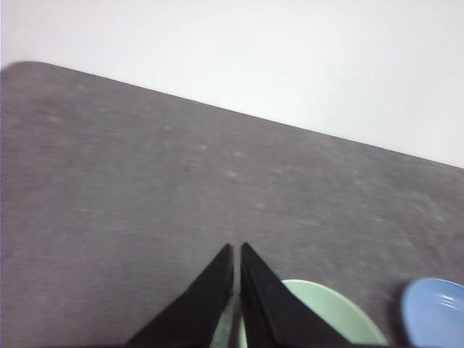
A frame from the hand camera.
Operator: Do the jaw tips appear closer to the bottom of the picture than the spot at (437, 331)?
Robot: No
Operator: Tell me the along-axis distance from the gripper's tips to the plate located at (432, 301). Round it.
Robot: 24 cm
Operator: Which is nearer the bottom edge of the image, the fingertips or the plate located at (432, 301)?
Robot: The plate located at (432, 301)
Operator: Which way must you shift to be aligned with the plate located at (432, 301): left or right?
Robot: Right
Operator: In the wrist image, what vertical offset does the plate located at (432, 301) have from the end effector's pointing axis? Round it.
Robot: 23 cm down
